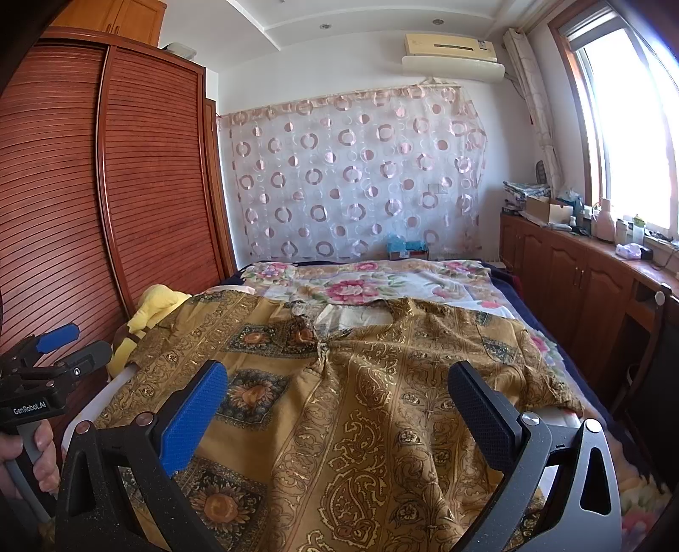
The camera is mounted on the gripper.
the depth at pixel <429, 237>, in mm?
~2033 millimeters
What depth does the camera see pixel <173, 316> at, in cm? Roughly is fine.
~44 centimeters
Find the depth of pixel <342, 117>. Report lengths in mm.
~1775 millimeters
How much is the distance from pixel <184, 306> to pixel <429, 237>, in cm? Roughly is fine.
~194 centimeters
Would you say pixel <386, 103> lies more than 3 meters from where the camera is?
no
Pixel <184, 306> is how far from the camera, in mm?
~465 millimeters
